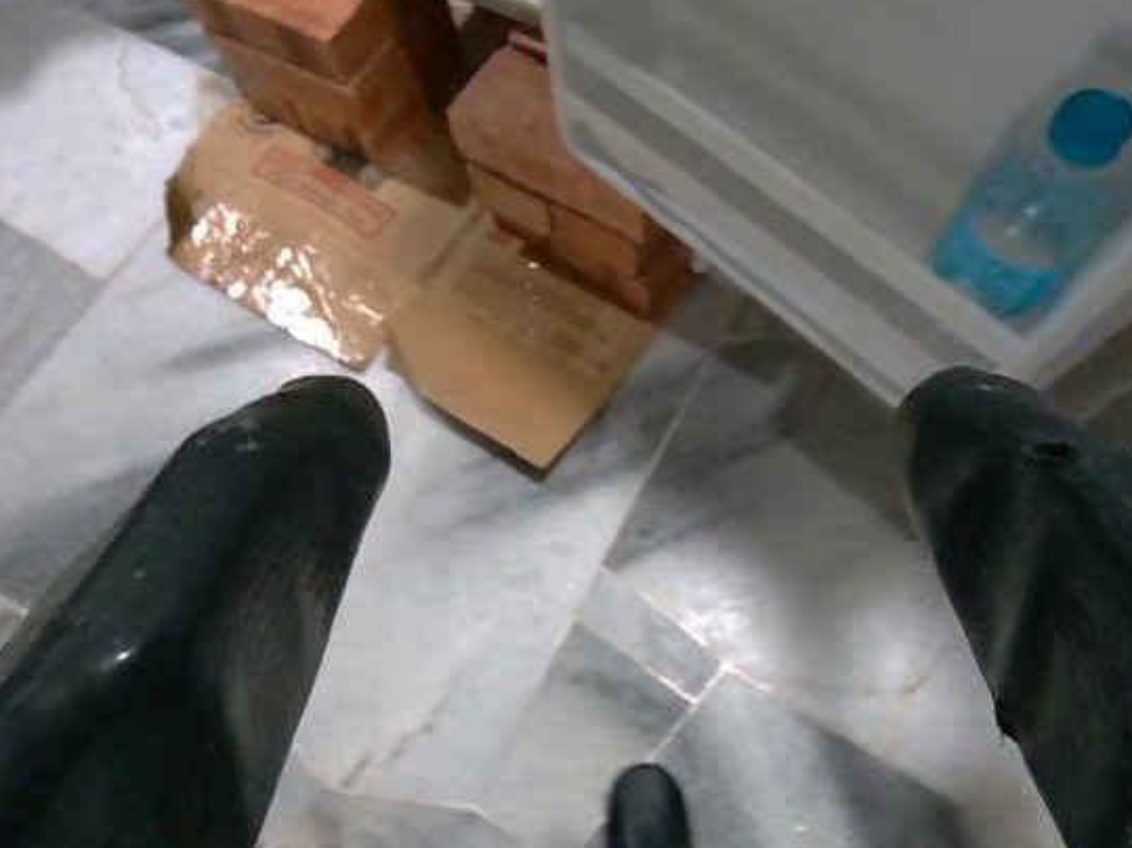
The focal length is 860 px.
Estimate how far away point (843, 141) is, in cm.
45.6
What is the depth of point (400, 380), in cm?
86.7
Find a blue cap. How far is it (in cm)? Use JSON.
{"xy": [1095, 122], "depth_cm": 33.3}
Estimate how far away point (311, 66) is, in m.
0.847
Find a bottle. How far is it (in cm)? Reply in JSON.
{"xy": [1042, 204], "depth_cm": 36.7}
